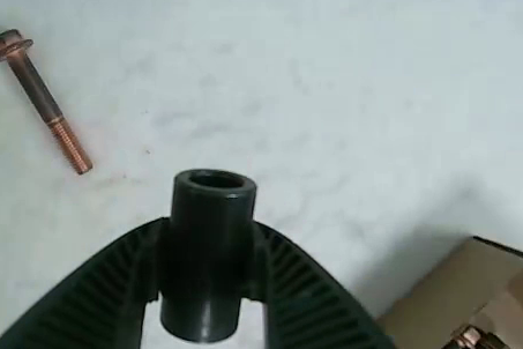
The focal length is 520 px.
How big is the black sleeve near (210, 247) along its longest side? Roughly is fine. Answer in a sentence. The actual length of the black sleeve near (210, 247) is close to 4 cm.
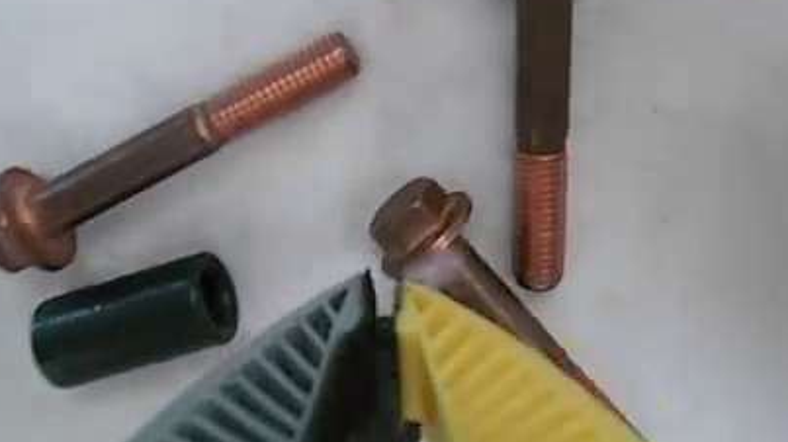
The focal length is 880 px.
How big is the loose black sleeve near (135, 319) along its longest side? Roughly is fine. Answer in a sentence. The actual length of the loose black sleeve near (135, 319) is close to 4 cm.
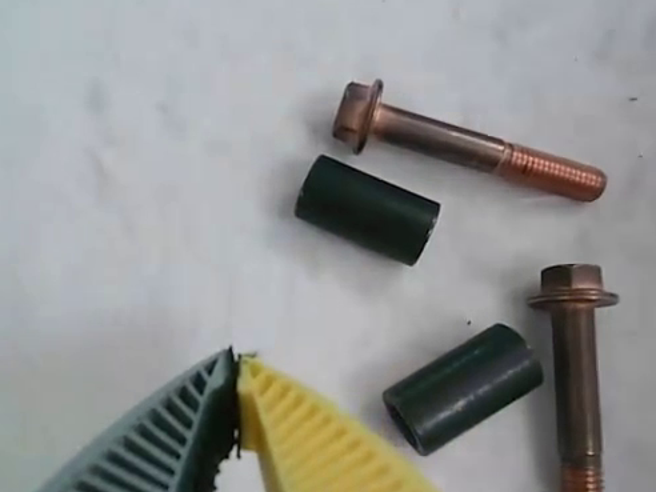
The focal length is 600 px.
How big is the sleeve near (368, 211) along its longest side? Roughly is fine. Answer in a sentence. The actual length of the sleeve near (368, 211) is close to 4 cm.
